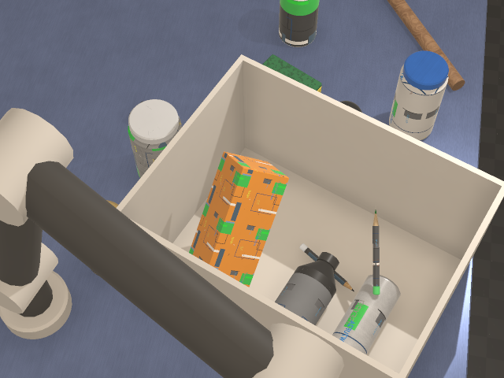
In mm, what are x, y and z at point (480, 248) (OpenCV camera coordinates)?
(564, 147, 2005)

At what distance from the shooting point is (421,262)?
3.954 feet

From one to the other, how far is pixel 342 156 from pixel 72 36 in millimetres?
567

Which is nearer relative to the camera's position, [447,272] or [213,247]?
[213,247]

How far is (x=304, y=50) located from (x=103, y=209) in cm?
77.0

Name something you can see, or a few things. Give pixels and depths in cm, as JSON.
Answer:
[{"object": "bottle", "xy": [310, 288], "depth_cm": 111.5}, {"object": "pencil", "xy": [315, 258], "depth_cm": 120.0}]

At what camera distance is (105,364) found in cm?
113.2

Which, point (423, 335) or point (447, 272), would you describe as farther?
point (447, 272)

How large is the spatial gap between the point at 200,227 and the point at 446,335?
38.0cm

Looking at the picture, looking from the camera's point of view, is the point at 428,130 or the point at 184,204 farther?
the point at 428,130

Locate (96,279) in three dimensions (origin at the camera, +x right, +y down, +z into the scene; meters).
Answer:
(-0.229, 0.134, 1.197)

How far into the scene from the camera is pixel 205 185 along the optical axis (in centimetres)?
123.0

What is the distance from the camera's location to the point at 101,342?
114.7 centimetres

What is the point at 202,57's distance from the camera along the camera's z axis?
4.631 feet

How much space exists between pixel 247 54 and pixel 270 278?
0.428 metres

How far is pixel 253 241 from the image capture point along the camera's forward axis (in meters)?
1.096

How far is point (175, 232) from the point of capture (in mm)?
1212

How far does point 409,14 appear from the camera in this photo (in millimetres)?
1426
